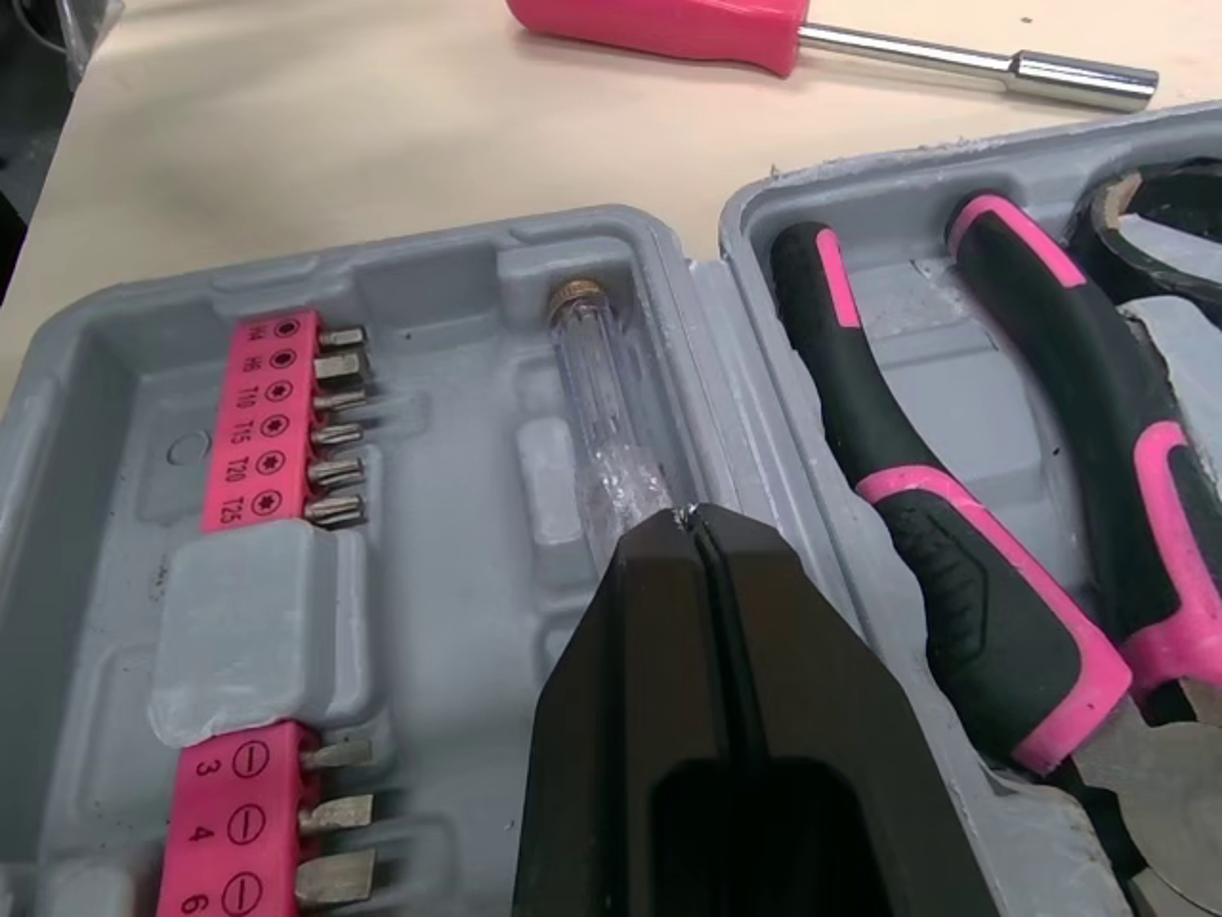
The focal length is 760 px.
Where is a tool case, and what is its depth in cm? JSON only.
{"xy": [430, 616], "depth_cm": 11.1}
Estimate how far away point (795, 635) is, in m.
0.07
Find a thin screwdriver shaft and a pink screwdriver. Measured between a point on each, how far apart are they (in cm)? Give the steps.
Thin screwdriver shaft: pixel (1117, 86), depth: about 18.4 cm
Pink screwdriver: pixel (760, 33), depth: about 19.9 cm
Difference in the image plane: about 8.8 cm
Depth difference = 19.9 - 18.4 = 1.5 cm
Total distance = sqrt(difference in the image plane^2 + depth difference^2) = sqrt(8.8^2 + 1.5^2) = 8.9 cm
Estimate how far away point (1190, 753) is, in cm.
8.9
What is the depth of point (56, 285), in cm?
17.4
